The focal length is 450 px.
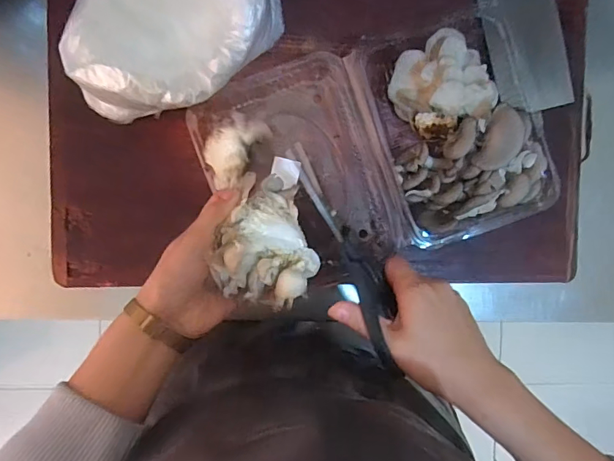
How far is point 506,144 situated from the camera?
0.413 m

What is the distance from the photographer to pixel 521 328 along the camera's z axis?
1790mm

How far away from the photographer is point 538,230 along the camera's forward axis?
20.03 inches

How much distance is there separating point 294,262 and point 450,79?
0.792 ft

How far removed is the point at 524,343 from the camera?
180.4 cm

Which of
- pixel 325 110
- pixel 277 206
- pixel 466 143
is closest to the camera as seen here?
pixel 277 206

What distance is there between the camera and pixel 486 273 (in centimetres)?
51.2

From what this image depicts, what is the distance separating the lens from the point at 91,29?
39.1cm

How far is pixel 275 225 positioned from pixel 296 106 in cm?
17.4

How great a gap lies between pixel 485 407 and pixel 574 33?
447 millimetres

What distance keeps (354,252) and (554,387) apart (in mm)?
1780

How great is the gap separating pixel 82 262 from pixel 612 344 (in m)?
1.720

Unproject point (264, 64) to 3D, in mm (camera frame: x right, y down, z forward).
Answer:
(-44, -178, 484)

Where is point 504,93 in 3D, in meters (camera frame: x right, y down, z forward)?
(0.213, -0.148, 0.470)

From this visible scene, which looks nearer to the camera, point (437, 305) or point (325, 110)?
point (437, 305)

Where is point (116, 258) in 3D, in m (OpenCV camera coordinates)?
(-0.204, 0.030, 0.501)

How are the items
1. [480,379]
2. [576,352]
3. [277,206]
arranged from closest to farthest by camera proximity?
[480,379] < [277,206] < [576,352]

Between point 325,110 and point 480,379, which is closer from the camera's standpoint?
point 480,379

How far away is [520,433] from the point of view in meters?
0.308

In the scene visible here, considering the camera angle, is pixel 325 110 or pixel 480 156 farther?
pixel 325 110

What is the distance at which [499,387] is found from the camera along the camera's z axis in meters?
0.322

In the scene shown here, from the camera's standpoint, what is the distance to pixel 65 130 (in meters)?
0.482

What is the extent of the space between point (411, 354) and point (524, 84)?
0.314 m
